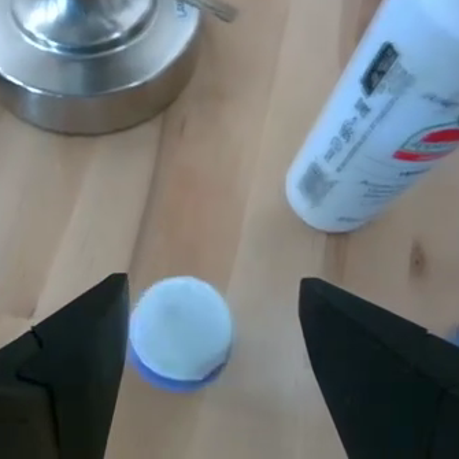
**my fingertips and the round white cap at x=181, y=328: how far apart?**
approx. 1.5 centimetres

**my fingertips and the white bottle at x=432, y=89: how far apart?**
approx. 8.3 centimetres

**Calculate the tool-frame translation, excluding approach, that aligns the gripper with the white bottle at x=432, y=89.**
6.1 centimetres right, then 4.7 centimetres up

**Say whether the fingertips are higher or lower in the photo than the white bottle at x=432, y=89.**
lower

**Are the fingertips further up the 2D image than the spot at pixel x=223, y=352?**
yes

